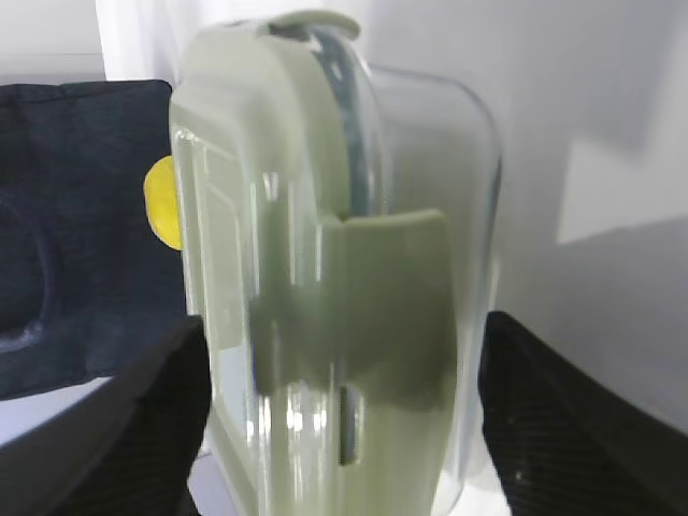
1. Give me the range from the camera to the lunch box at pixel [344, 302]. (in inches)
3.5 in.
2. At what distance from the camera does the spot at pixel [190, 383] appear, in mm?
106 mm.
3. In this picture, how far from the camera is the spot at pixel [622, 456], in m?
0.068 m.
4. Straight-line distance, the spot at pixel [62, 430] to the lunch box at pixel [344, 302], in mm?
45 mm.
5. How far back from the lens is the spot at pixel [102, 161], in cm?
37.7 cm.
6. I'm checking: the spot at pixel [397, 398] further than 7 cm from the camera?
Yes.
